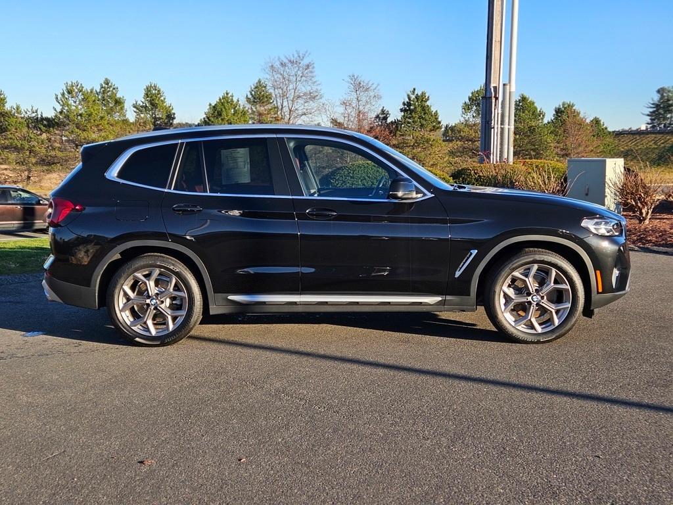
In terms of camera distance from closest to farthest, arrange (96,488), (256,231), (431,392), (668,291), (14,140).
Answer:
1. (96,488)
2. (431,392)
3. (256,231)
4. (668,291)
5. (14,140)

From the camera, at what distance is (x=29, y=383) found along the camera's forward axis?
454 cm

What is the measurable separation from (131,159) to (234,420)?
2769 mm

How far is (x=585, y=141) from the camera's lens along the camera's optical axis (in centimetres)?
4466

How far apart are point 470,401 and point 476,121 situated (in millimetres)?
44936

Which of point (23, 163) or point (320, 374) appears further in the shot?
point (23, 163)

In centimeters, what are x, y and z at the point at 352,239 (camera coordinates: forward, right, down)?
(520, 14, -11)

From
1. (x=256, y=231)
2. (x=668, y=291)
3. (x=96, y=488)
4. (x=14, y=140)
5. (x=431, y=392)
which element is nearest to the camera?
(x=96, y=488)

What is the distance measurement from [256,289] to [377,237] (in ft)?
3.75

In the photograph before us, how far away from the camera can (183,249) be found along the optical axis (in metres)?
5.29

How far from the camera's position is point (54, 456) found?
338 centimetres

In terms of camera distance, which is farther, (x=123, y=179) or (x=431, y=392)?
(x=123, y=179)

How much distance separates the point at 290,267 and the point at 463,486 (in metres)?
2.70

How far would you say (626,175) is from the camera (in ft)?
42.0

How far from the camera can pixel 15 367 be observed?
491 cm

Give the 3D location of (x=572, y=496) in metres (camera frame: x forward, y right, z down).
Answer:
(2.88, 1.11, 1.15)

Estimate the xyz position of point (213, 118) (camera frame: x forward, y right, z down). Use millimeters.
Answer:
(43344, -8662, -9498)

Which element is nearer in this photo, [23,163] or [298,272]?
[298,272]

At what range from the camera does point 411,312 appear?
5.63 metres

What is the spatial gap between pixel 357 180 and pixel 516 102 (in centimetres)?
4425

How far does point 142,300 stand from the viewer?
5.33 meters

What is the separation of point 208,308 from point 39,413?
6.47 feet

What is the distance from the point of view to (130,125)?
142 feet
